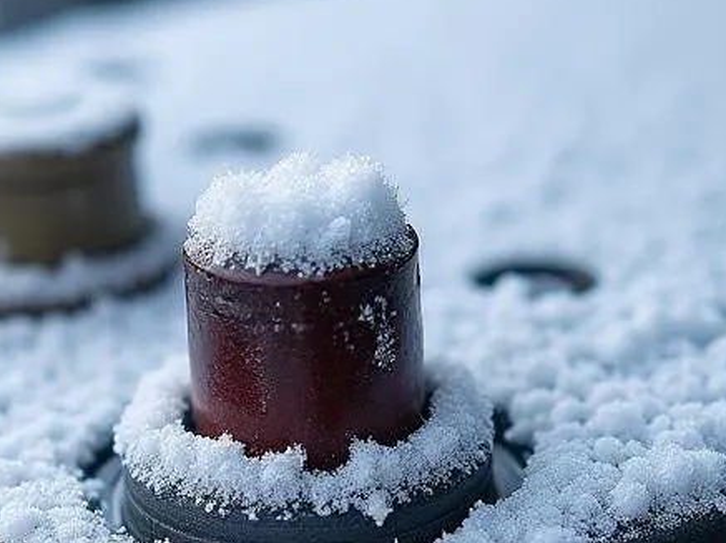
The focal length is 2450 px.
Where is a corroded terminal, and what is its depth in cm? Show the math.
Location: (306, 309)
Endpoints: (293, 156), (316, 465)
Size in pixels = √((316 - 293)² + (465 - 156)²) = 310 px
Actual size ≈ 2.4 cm
Distance = focal length · actual size / size in pixels = 2450 · 2.4 / 310 = 19.0 cm
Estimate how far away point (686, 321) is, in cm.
22.7
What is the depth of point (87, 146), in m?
0.24
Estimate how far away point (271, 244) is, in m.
0.19
